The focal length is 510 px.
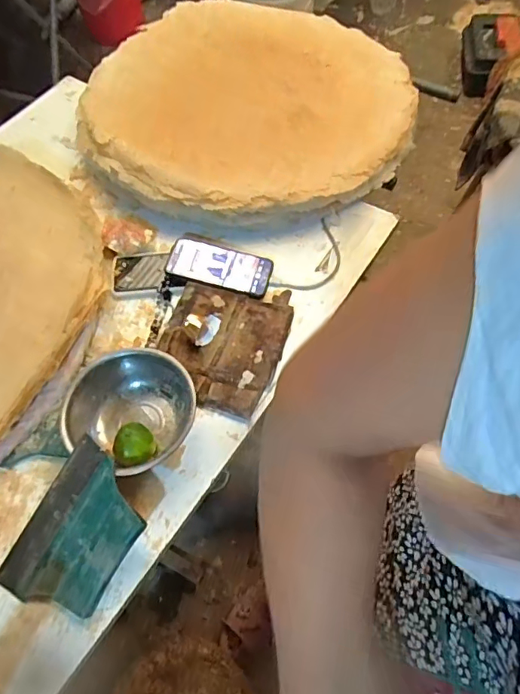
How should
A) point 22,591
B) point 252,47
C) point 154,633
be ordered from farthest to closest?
point 154,633
point 252,47
point 22,591

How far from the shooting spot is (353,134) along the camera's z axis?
2.829 ft

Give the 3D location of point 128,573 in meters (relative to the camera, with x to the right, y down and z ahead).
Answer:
(-0.153, 0.263, 0.596)

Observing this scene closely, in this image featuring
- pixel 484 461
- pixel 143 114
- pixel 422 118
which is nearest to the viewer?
pixel 484 461

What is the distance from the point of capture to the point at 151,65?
101.2 cm

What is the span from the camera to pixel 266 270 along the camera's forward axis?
0.801m

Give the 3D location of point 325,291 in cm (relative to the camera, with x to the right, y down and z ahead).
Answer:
(10.0, -8.5, 78.1)

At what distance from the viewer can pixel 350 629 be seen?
0.947ft

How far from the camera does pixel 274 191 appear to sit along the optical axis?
2.647 ft

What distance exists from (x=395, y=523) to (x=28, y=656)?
0.422 m

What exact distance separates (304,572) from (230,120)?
84.2 centimetres

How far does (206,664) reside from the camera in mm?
927

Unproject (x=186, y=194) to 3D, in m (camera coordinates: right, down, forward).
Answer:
(-0.117, -0.244, 0.806)

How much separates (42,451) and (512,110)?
1.069 meters

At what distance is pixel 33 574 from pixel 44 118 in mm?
893

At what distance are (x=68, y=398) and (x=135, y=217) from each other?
36.6cm

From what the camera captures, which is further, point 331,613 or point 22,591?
point 22,591

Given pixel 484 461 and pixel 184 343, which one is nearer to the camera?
pixel 484 461

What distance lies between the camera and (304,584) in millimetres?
295

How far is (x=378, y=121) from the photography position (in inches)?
34.62

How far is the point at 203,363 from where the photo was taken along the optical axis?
2.344ft

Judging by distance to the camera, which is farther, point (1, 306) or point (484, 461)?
point (1, 306)

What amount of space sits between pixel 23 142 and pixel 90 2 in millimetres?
1403
